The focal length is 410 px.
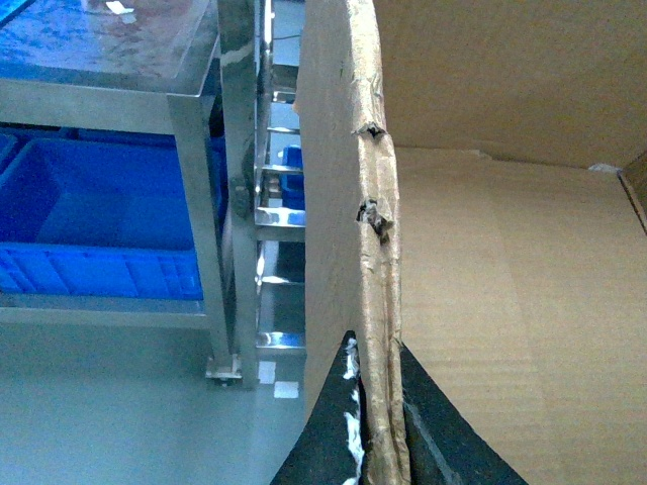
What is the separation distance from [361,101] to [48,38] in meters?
0.703

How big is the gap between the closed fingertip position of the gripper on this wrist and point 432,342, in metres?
0.186

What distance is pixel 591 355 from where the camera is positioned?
0.289 m

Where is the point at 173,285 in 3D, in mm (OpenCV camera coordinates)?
(-338, 71, 847)

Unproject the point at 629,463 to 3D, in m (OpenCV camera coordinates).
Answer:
(0.187, 0.136, 0.263)

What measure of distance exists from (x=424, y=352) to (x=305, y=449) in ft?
0.718

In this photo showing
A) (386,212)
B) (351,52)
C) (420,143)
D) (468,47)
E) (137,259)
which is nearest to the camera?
(386,212)

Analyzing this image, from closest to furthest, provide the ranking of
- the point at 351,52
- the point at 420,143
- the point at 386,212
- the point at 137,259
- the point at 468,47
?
1. the point at 386,212
2. the point at 351,52
3. the point at 468,47
4. the point at 420,143
5. the point at 137,259

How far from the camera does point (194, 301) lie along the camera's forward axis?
0.887m

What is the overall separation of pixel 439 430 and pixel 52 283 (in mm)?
968

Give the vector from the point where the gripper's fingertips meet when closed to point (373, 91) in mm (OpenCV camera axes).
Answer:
(0, -62, 1)

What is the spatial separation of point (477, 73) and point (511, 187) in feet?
0.358

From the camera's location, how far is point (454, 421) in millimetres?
68

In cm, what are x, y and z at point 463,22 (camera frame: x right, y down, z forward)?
(7.7, -14.0, 24.9)

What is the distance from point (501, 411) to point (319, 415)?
0.762 ft

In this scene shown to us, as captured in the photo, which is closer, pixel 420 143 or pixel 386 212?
pixel 386 212

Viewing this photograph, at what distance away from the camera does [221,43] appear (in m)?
0.455

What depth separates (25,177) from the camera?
886 millimetres

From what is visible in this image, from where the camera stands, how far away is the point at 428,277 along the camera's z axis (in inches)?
11.66

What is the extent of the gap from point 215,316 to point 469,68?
0.734m

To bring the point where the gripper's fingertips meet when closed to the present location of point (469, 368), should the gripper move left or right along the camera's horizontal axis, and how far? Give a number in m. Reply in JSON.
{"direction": "right", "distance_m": 0.079}

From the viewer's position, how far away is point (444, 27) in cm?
25.2

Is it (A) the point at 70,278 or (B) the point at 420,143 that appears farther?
(A) the point at 70,278

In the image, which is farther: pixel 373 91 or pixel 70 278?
pixel 70 278

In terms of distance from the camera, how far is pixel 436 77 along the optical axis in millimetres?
285

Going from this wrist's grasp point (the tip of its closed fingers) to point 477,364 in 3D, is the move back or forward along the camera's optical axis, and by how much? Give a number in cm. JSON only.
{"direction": "forward", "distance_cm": 17.1}

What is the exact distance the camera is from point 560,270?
12.59 inches
